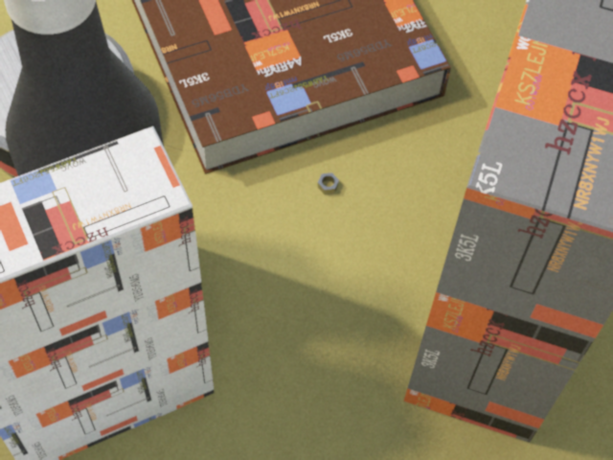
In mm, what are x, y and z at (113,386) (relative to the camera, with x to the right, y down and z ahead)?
(-81, 66, 491)

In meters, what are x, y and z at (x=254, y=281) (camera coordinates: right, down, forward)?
(-0.026, 0.025, 0.580)

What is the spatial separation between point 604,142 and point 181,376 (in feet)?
0.726

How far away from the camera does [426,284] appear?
0.582 metres

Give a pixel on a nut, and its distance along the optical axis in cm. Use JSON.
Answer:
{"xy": [328, 178], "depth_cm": 60.7}

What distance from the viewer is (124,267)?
1.340ft

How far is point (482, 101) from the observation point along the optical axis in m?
0.636

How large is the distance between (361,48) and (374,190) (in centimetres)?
7.6

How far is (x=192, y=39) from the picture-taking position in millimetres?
616

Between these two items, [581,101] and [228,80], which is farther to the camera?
[228,80]

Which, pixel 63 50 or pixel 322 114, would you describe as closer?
pixel 63 50

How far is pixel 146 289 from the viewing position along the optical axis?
0.430 m

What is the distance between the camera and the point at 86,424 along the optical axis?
0.512m

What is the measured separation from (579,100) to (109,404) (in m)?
0.241

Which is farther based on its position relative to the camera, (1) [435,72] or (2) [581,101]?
(1) [435,72]

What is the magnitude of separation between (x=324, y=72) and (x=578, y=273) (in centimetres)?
24.6

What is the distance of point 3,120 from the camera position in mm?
579

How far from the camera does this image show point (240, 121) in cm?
59.3
